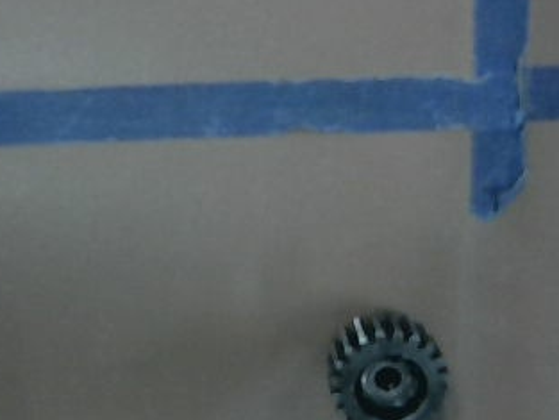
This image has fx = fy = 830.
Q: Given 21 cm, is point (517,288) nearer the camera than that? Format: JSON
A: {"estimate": true}
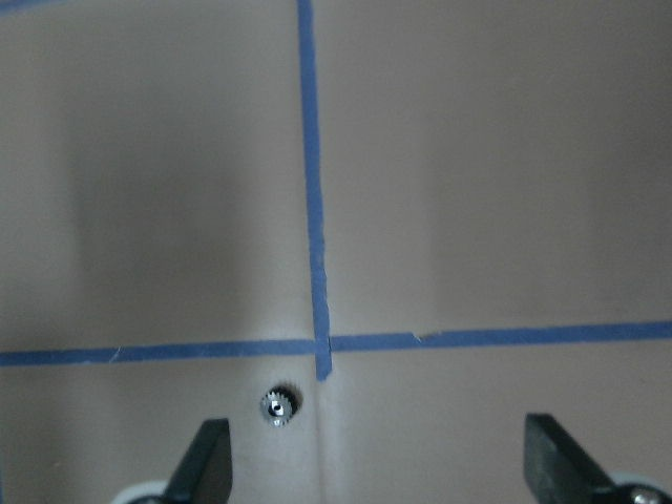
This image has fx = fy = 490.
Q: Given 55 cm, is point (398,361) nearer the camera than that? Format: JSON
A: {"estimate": true}
